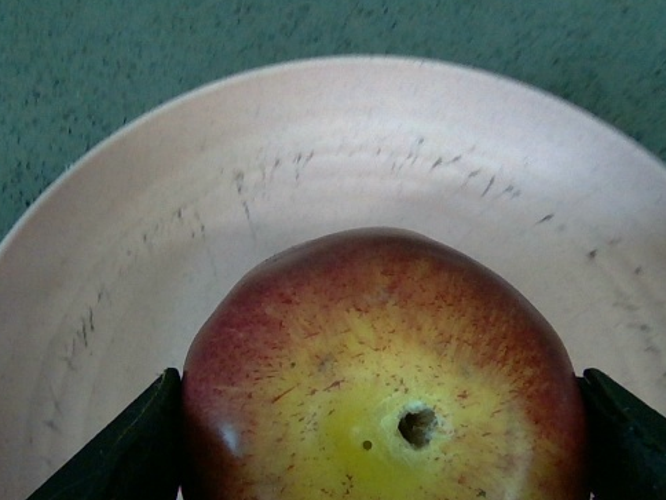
From the lens, the spot at column 258, row 179 is about 18.7 centimeters away.
The spot at column 57, row 482 appears at a camera distance of 6.9 centimeters.
The actual distance between the spot at column 663, row 402 and the spot at column 516, row 182 is close to 7.8 centimeters.
